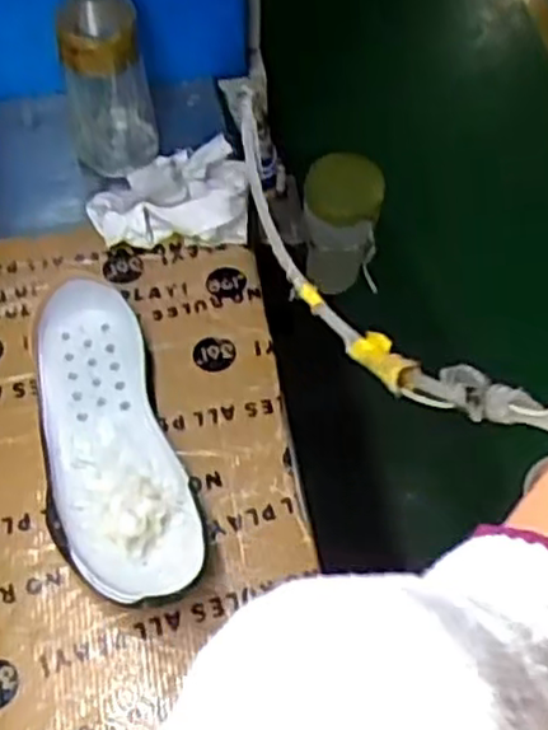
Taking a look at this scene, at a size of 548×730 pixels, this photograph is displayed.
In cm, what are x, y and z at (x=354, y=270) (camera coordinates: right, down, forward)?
(8.2, -9.5, 91.0)

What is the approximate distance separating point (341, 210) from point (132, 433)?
337 millimetres

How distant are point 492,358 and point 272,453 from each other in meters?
1.493

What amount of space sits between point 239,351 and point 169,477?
0.443 feet

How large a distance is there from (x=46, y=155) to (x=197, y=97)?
0.157 m

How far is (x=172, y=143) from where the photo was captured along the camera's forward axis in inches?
33.69

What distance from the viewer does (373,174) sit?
86.7cm

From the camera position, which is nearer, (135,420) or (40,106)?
(135,420)

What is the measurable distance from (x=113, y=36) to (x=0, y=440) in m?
0.328

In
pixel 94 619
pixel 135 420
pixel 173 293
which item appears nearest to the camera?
pixel 94 619

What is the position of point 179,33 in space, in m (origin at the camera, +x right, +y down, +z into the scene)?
(-0.097, -0.341, 0.949)

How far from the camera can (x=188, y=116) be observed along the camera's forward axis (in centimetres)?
88.0

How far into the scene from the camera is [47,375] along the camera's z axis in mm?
662

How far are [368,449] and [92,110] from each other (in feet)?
2.215

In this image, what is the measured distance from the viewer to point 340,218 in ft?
2.831

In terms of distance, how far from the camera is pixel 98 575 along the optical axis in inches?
22.37

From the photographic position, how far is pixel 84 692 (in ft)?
1.813

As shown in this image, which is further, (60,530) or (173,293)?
(173,293)

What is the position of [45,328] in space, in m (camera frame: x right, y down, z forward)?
(-0.175, -0.027, 0.683)

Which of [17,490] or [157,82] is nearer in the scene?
[17,490]

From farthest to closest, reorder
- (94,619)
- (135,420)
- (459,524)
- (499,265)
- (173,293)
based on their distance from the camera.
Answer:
(499,265)
(459,524)
(173,293)
(135,420)
(94,619)

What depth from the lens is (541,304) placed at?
6.851ft

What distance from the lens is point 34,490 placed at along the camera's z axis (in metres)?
0.637
